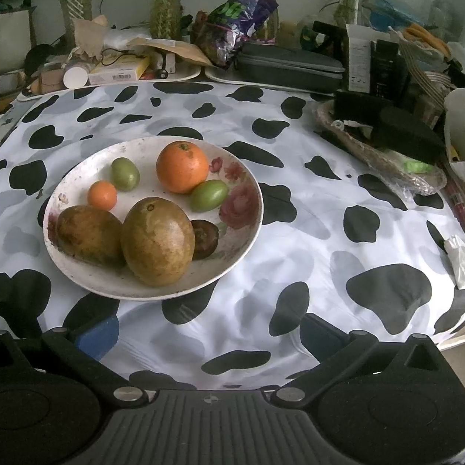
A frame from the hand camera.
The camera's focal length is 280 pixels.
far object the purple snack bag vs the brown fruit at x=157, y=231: purple snack bag
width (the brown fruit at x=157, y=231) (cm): 5
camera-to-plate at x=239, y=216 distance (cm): 26
